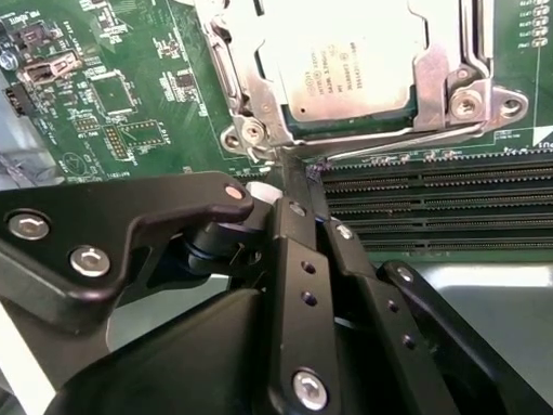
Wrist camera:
Of the surface at x=419, y=171 and the surface at x=142, y=230, the one with the larger depth is the surface at x=419, y=171.
Depth comparison of the surface at x=368, y=325 and the surface at x=417, y=128: the farther is the surface at x=417, y=128.
The surface at x=142, y=230 and the surface at x=399, y=150 sit about 9.5 cm from each other.
A straight line from the surface at x=507, y=150 to the surface at x=368, y=325 would be 8.4 cm long.
Of the surface at x=507, y=150 and the surface at x=80, y=322, the one sitting further away is the surface at x=507, y=150.
From the viewpoint of this photo, the surface at x=399, y=150 is 14.7 cm away.
